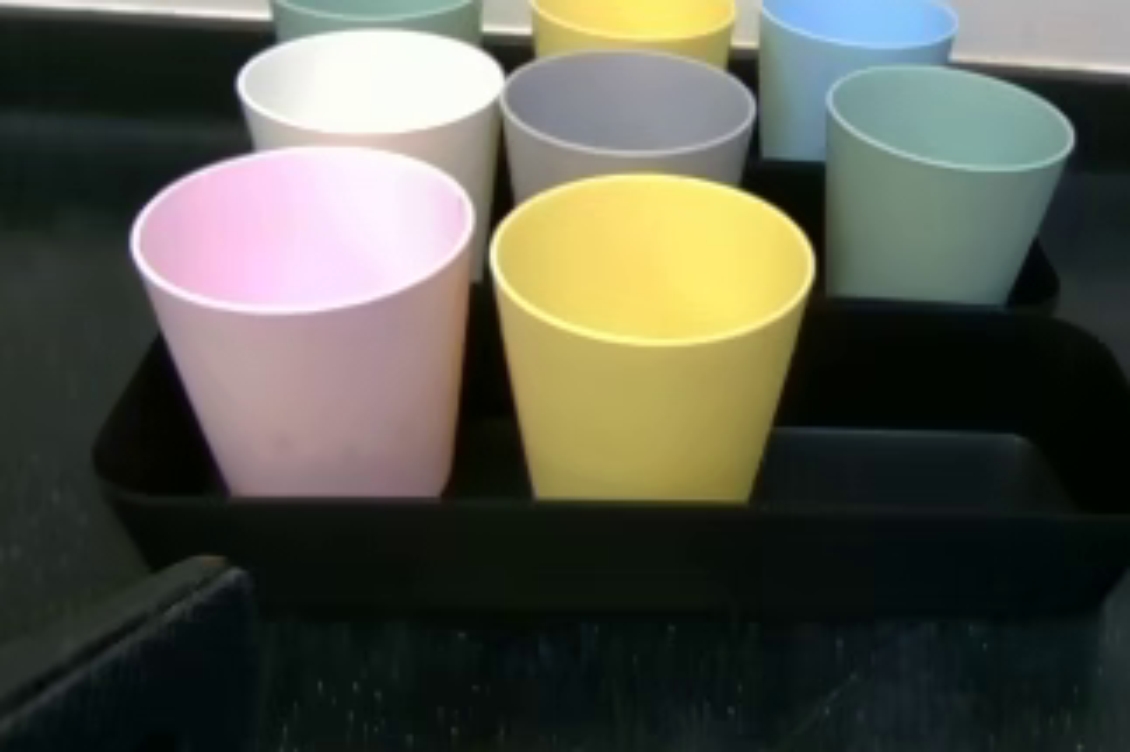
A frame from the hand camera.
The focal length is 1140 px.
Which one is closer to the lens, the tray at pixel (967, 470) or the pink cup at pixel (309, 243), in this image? The pink cup.
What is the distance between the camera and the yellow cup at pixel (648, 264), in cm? 29.5cm.
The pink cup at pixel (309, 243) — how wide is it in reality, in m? 0.064m.
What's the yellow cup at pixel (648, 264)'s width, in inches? 2.5in.
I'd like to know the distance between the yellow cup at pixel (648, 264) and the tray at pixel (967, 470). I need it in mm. 120mm.
